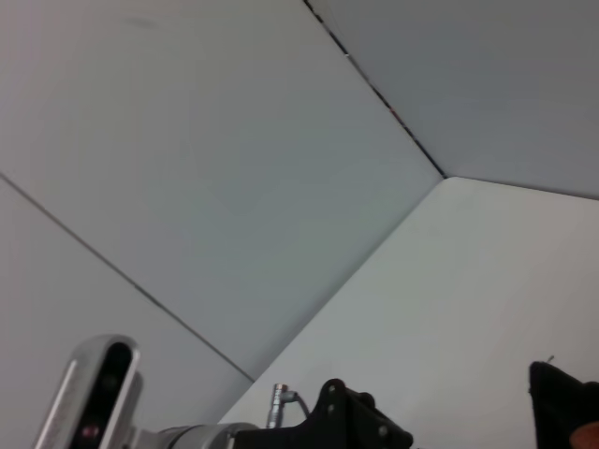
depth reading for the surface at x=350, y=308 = 74.8 cm
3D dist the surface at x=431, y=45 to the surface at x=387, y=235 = 30.5 cm
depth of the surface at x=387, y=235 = 81.2 cm
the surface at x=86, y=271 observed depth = 67.9 cm
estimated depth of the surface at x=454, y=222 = 72.4 cm
